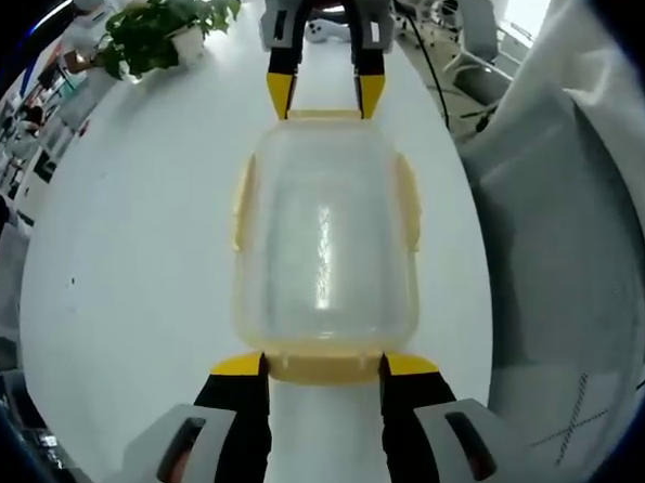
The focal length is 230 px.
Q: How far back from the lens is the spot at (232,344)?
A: 17.9 centimeters.
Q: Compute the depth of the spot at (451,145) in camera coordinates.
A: 25.2 centimeters.
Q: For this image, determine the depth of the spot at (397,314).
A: 18.4 centimeters.
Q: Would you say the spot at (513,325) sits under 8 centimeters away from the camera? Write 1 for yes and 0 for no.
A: 0
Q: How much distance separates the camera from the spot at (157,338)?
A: 18.0 centimeters.
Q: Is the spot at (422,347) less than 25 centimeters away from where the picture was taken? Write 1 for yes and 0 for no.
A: 1
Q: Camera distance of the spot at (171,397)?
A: 15.7 centimeters.
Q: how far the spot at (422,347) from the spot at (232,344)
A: 16.8 centimeters.
